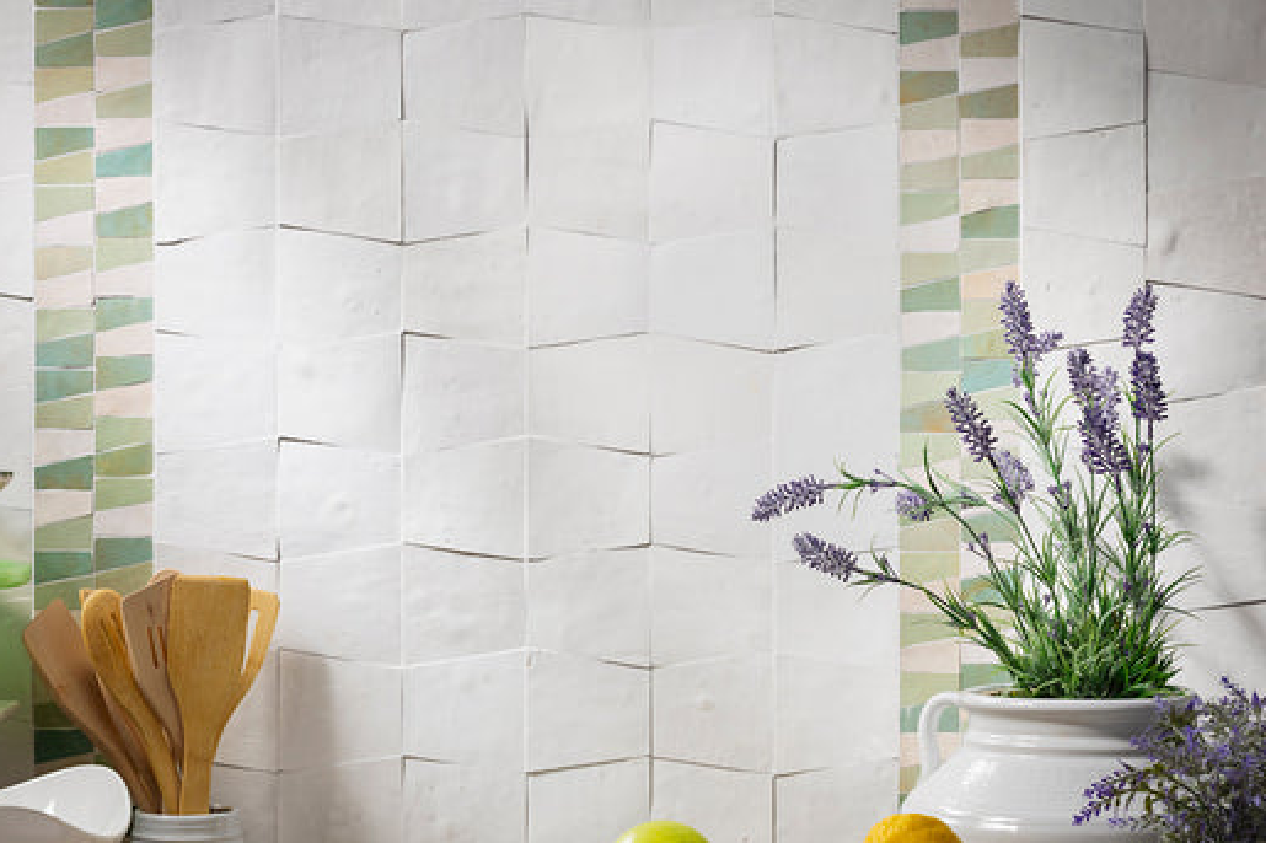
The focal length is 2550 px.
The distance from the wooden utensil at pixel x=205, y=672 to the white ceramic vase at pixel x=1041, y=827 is 63 centimetres.
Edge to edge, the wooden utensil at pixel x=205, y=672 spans 5 centimetres.
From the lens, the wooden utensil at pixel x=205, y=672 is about 192 centimetres away.
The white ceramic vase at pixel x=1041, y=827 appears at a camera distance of 177 centimetres.
